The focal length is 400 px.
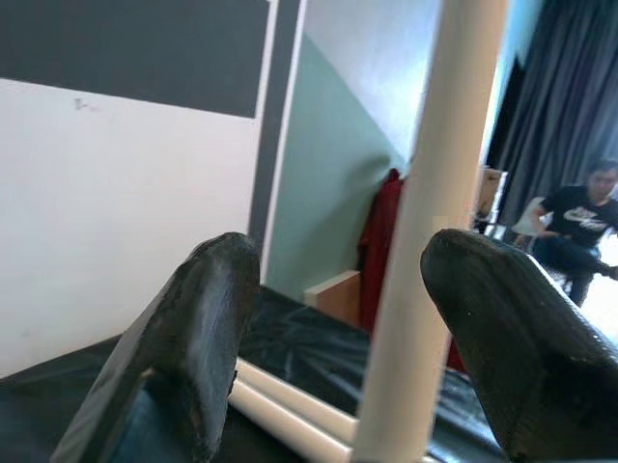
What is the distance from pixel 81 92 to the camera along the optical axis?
1.523 ft

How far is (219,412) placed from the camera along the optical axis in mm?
71

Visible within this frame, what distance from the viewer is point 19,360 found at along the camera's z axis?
0.477 meters

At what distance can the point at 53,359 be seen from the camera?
0.513 m

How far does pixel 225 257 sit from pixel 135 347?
0.084 feet

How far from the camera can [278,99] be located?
2.594 feet

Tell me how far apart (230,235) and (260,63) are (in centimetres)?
71.0

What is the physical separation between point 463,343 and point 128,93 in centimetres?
55.2

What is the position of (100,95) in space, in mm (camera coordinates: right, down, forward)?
(-265, -168, 483)

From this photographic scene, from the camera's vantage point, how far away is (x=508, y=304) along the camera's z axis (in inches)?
2.66

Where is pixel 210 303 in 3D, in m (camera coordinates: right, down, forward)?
(-0.018, 0.013, 0.070)

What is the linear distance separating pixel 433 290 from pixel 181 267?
58 millimetres

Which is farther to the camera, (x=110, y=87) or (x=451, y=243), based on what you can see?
(x=110, y=87)

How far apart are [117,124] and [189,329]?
52.6 cm

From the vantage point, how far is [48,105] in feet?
1.437

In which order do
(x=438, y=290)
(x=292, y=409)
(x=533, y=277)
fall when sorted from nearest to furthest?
(x=533, y=277) → (x=438, y=290) → (x=292, y=409)

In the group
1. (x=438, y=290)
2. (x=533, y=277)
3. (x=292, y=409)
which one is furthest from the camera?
(x=292, y=409)

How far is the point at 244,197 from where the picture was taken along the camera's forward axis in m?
0.770

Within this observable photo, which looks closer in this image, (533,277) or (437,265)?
(533,277)

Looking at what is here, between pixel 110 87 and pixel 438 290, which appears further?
pixel 110 87

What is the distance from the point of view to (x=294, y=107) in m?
0.958

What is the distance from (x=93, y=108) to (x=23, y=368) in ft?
1.102

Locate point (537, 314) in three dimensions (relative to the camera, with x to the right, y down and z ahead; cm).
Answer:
(3.6, 1.4, 6.4)
